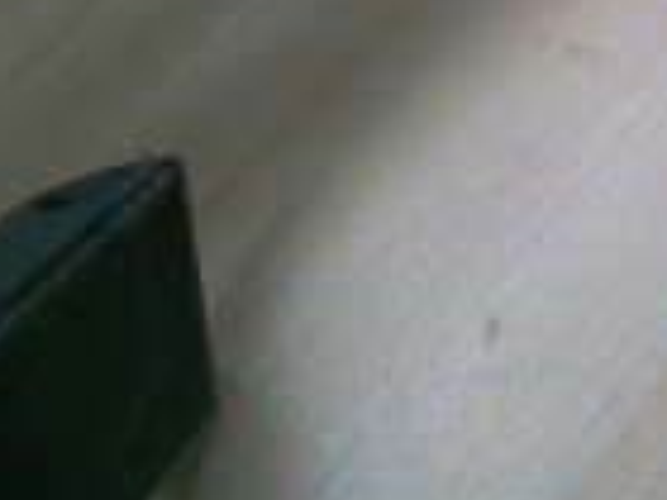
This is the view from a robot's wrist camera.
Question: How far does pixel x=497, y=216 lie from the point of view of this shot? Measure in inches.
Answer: I'd estimate 4.1 inches.

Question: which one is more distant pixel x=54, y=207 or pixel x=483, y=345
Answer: Pixel x=483, y=345 is further.

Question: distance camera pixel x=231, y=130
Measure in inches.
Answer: I'd estimate 4.5 inches.

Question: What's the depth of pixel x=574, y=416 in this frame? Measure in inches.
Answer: Estimated at 3.8 inches.

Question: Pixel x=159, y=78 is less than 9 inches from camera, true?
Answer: Yep

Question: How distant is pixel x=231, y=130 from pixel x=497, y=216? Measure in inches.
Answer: Approximately 1.2 inches.

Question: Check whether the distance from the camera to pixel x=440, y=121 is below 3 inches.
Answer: Nope

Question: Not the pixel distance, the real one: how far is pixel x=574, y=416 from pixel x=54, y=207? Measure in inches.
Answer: It's about 1.9 inches.

